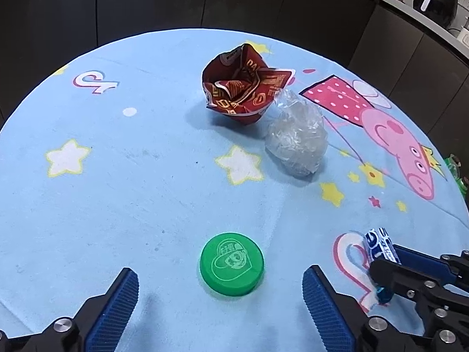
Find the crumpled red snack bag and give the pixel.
(243, 84)
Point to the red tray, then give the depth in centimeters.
Not in view
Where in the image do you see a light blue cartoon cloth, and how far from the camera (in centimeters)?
(101, 196), 16.3 centimetres
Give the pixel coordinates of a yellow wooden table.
Not in frame
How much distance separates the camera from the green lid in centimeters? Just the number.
14.4
